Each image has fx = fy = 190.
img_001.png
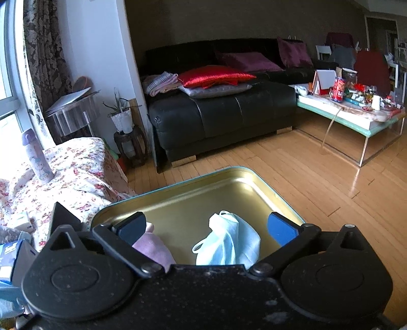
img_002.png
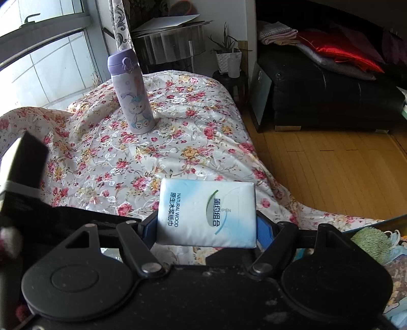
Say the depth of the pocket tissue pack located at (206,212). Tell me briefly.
Approximately 12.4 centimeters.
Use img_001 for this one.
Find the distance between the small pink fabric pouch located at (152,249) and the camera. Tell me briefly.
Around 19.2 centimeters.
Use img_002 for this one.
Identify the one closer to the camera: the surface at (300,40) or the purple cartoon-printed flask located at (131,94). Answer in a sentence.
The nearer one is the purple cartoon-printed flask located at (131,94).
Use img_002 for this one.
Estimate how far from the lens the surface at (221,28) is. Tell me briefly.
Estimated at 79.2 centimeters.
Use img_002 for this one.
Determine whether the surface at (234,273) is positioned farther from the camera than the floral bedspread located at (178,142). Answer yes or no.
No.
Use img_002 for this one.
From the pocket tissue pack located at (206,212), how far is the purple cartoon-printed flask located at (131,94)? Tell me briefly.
Around 29.4 centimeters.
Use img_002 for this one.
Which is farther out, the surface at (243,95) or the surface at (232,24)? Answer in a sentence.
My answer is the surface at (243,95).
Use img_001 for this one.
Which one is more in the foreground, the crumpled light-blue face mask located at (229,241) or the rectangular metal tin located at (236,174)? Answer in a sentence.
The crumpled light-blue face mask is nearer.
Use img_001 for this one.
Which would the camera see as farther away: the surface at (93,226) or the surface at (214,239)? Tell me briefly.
The surface at (93,226), by depth.
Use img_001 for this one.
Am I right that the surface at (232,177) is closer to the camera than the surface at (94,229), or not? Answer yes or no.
No.
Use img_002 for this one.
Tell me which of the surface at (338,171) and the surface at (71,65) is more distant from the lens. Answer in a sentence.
The surface at (71,65) is further away.
